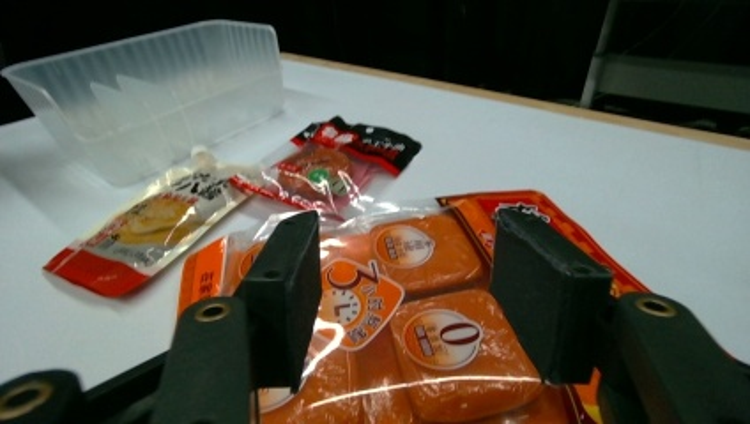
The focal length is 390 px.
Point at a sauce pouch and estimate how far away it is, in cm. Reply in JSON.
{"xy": [114, 260], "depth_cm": 25.2}
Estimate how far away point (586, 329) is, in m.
0.07
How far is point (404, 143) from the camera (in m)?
0.37
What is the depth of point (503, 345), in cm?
17.2
